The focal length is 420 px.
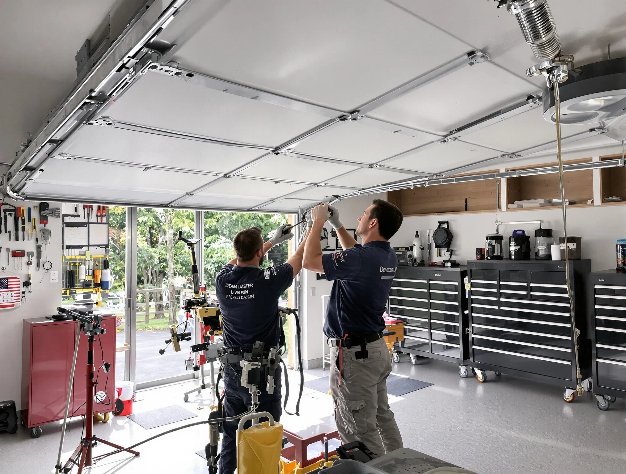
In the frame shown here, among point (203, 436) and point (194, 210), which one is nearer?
point (203, 436)

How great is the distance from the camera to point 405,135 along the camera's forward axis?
8.05ft

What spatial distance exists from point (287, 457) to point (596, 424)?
9.70 ft

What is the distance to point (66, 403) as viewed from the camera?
303 cm

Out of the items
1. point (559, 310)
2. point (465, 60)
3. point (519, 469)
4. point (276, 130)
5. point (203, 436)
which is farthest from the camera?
point (559, 310)

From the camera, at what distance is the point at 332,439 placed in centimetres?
332

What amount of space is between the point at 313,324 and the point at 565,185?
12.3 ft

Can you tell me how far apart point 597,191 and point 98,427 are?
5.76 meters

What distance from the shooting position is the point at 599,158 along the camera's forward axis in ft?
15.4

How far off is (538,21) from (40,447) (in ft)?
14.6

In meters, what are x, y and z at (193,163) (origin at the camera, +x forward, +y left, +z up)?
(2.70, 0.77, 0.48)

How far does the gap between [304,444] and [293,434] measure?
0.59 ft

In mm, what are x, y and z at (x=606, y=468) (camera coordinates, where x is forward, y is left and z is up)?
(3068, -2157, -1697)

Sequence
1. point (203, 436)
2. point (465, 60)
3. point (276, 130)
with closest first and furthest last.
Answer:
point (465, 60), point (276, 130), point (203, 436)

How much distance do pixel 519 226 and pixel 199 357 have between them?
422 centimetres

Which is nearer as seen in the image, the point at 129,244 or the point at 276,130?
the point at 276,130

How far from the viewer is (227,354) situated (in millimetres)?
2492

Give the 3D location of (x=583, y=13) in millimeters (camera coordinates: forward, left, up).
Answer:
(1363, -883, 728)

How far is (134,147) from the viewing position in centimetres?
231

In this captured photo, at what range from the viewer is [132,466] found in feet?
10.7

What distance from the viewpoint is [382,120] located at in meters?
2.17

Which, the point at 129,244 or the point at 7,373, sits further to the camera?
the point at 129,244

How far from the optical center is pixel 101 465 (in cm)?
322
